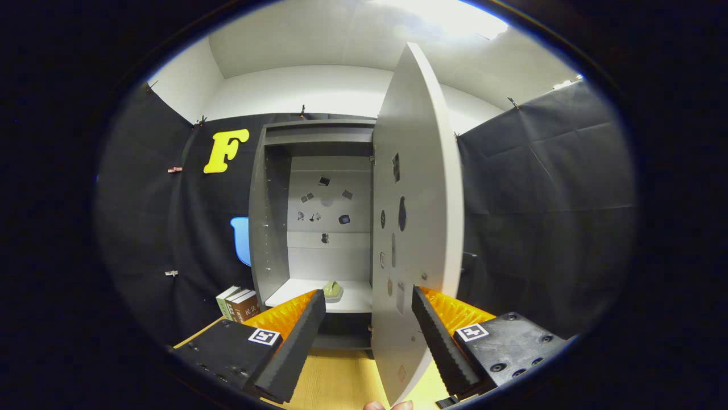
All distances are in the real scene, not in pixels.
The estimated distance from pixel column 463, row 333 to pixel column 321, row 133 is 57.6 centimeters.
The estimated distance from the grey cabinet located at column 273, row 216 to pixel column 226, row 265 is 50.8 centimeters.
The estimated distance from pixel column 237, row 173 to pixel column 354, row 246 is 72.9 centimeters.
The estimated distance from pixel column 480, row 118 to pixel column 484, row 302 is 155.4 centimeters.
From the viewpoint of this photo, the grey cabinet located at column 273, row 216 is 58.0 centimeters away.
